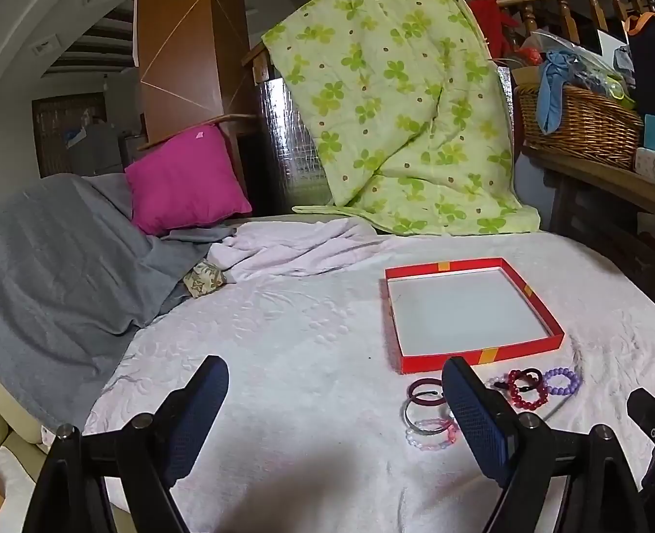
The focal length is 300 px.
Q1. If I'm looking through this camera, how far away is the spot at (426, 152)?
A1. Roughly 988mm.

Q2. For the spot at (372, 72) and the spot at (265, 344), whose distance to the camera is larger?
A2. The spot at (372, 72).

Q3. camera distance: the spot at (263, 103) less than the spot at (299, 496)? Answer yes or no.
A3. No.

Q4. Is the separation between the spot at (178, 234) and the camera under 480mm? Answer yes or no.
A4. No.

